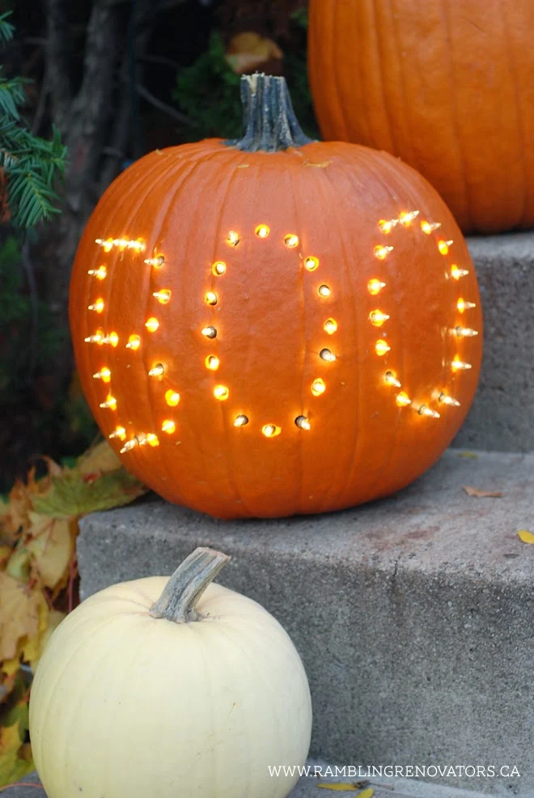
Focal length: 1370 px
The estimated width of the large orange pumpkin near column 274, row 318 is 13.1 inches.
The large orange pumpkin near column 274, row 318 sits 41.8 inches from the camera.
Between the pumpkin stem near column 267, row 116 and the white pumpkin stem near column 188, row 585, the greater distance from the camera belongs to the pumpkin stem.
